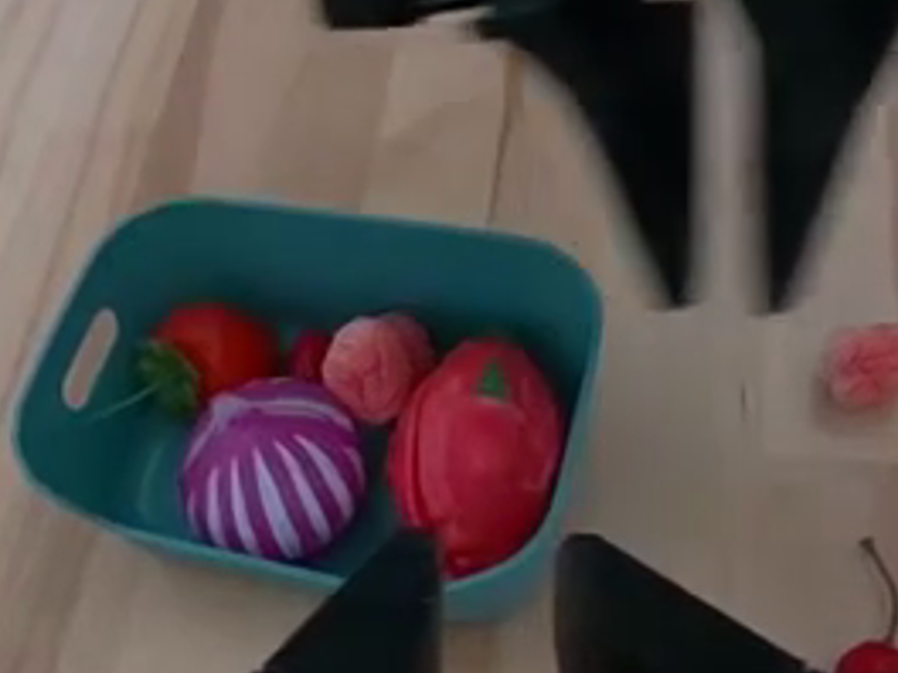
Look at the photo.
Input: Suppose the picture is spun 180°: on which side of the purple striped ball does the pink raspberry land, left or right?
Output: Left
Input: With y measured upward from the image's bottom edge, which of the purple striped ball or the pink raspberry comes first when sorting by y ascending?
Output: The purple striped ball
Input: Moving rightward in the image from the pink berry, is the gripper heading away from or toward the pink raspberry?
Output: Toward
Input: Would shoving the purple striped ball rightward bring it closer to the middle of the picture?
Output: Yes
